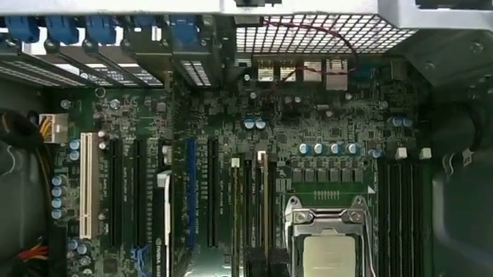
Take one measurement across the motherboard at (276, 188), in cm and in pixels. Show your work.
Actual span ≈ 31.6 cm
Endpoints: (53, 205), (429, 178)
Span in pixels = sqrt((429 - 53)^2 + (205 - 178)^2) = 377 px
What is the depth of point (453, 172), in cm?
26.3
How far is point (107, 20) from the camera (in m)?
0.16
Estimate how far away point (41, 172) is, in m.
0.28
